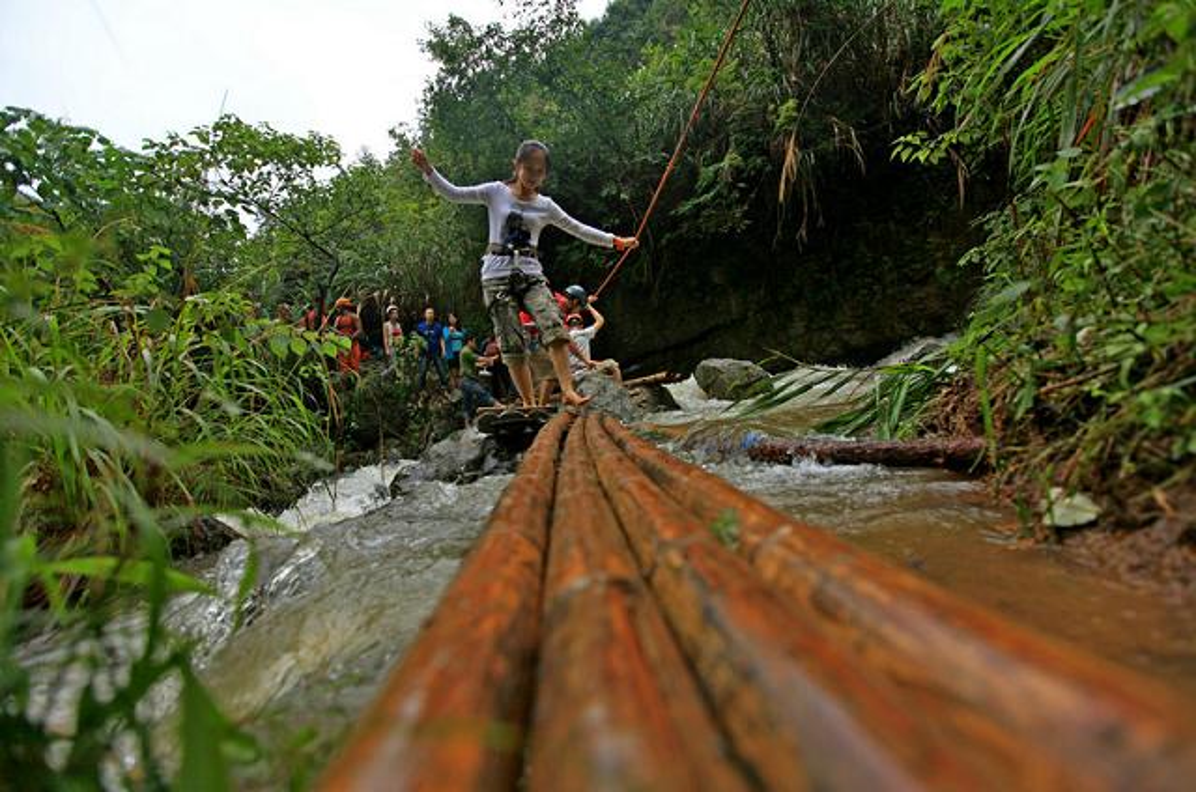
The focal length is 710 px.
> Is the person in white shirt at (522, 260) further away from the camera than the point at (1193, 535)?
Yes
> Does the camera see the point at (1103, 271) at a greater distance than the white long-sleeve shirt at (527, 213)?
No
> Compared with the point at (507, 316), is the point at (1195, 361) closer to the camera?
Yes
> The white long-sleeve shirt at (527, 213) and the person in white shirt at (522, 260): distance (metres)? No need to be exact.
Best guess: 0.3 m.
